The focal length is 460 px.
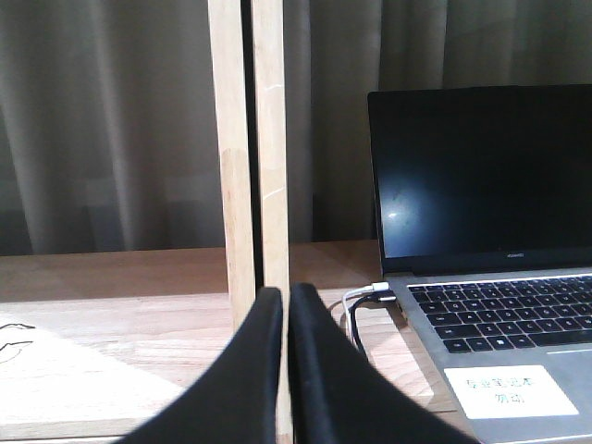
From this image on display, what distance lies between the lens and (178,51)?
60.6 cm

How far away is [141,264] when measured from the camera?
0.587m

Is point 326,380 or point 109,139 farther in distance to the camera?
point 109,139

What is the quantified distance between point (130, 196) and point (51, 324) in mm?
232

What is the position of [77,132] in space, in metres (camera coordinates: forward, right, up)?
(0.623, -0.284, 0.096)

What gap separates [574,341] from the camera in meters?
0.386

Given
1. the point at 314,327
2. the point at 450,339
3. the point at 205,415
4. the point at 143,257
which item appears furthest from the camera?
the point at 143,257

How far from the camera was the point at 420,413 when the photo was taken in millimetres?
65

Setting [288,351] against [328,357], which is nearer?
[328,357]

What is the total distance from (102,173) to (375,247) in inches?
15.37

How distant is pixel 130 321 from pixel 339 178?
34.0 cm

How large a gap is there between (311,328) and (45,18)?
63.0 cm

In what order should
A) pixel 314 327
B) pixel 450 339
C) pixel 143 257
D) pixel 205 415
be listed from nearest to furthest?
pixel 205 415 → pixel 314 327 → pixel 450 339 → pixel 143 257

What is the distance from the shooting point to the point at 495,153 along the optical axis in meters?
0.522

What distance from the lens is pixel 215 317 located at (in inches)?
17.80

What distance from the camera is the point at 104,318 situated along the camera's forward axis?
0.460 m

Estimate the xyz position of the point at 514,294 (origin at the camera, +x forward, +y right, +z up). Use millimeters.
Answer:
(458, 227, -91)

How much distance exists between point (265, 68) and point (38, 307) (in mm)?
390

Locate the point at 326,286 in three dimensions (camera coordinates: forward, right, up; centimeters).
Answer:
(50.8, 4.5, -9.2)

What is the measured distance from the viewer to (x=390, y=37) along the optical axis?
605 mm

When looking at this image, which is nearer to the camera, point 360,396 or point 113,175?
point 360,396

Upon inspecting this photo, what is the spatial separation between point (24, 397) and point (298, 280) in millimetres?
279

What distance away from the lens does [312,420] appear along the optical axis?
2.51 inches
